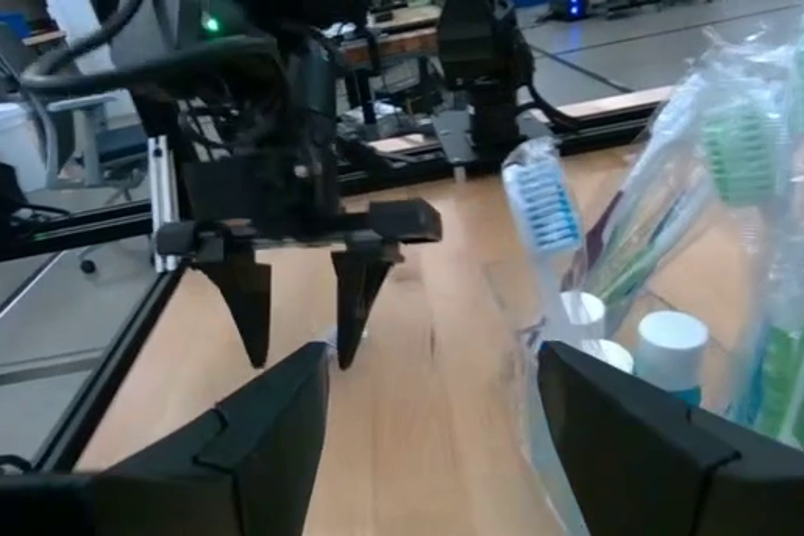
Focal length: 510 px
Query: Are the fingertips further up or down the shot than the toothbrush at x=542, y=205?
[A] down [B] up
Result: [A]
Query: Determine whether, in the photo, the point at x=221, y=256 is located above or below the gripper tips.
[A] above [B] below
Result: [A]
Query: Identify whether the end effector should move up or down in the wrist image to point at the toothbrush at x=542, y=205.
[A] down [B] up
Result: [B]
